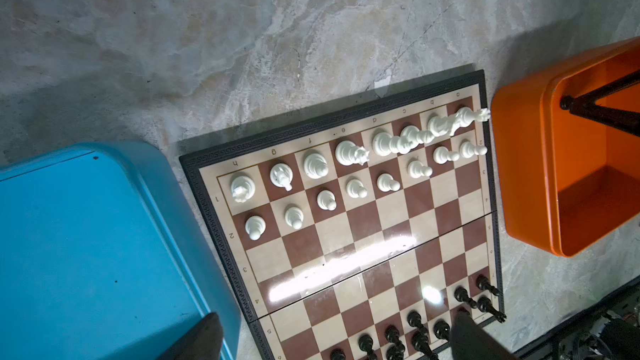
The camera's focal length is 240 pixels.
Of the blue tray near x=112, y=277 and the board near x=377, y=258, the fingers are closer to the board.
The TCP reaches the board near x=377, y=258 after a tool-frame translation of 4.4 centimetres to the right, 8.1 centimetres down and 12.4 centimetres forward.
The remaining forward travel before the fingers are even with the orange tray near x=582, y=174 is 23.4 centimetres.
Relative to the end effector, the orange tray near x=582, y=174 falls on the right.
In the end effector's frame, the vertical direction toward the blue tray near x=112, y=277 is down.
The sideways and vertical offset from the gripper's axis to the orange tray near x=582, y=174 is 34.1 centimetres to the right and 4.4 centimetres down.
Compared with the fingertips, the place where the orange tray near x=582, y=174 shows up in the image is higher.
